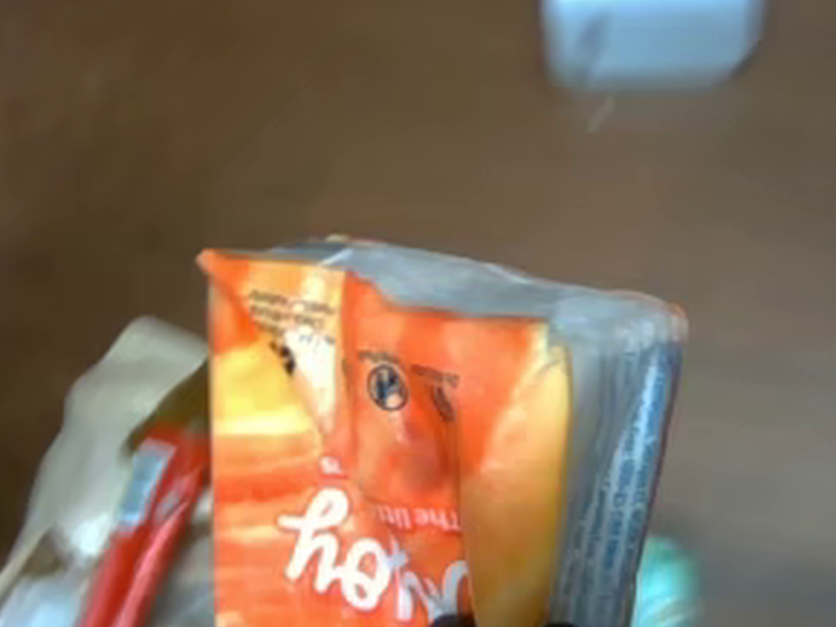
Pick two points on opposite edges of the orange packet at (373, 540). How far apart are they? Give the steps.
Actual size ≈ 5.1 cm
Edges: (214, 546), (642, 531)
Size in pixels = √((642 - 214)² + (546 - 531)²) = 428 px
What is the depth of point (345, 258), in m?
0.11
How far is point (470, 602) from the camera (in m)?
0.10
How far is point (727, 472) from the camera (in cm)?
38.7
